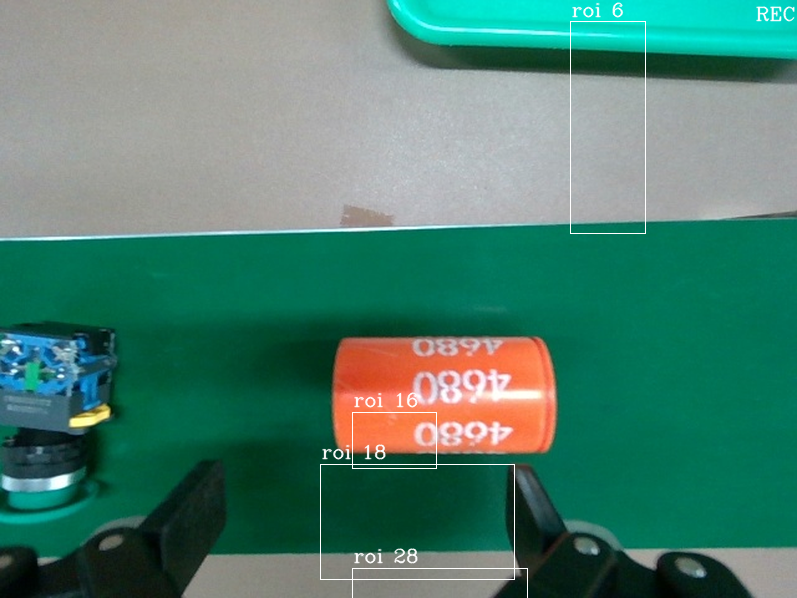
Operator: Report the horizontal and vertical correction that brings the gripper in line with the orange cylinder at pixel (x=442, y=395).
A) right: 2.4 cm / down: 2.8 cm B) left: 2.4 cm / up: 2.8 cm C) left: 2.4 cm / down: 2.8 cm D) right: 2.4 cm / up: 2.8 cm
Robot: D
